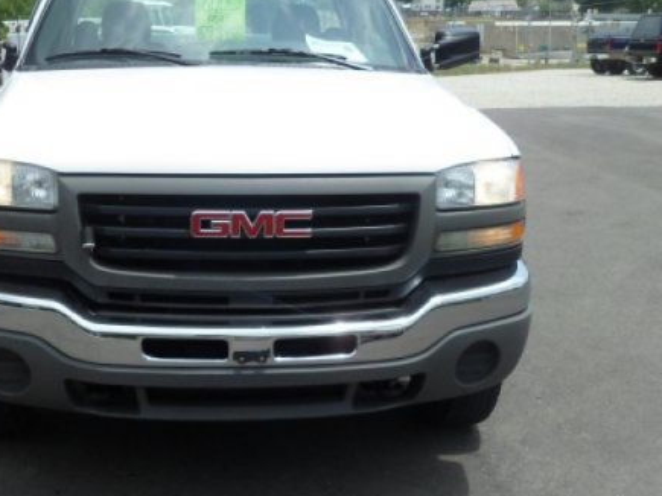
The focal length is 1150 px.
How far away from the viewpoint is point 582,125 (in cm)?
1853

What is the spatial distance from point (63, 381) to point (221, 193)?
2.60 feet

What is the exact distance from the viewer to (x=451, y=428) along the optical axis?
185 inches

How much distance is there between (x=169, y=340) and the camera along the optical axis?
362cm

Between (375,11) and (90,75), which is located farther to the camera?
(375,11)

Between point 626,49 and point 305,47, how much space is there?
33413 mm

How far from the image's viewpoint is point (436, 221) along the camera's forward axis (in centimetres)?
383

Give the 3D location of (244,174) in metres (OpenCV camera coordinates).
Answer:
(-0.27, -0.23, 3.64)

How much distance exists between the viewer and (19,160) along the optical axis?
3.70 meters

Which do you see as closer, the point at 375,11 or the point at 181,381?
the point at 181,381

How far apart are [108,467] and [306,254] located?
1.22 metres

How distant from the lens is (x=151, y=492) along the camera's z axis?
406 centimetres

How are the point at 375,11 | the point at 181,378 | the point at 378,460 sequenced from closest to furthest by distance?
the point at 181,378, the point at 378,460, the point at 375,11

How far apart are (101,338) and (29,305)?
267mm

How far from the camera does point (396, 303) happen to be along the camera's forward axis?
385 cm

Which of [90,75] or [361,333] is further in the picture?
[90,75]

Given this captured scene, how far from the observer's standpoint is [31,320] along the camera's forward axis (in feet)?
11.9

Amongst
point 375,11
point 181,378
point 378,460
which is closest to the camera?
point 181,378

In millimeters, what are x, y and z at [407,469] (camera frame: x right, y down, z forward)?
(282, 828, 4373)

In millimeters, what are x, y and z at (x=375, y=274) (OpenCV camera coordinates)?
(142, 86, 3787)

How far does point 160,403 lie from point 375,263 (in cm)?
84

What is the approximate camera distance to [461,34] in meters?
6.03

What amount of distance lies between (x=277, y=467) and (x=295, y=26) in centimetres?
207
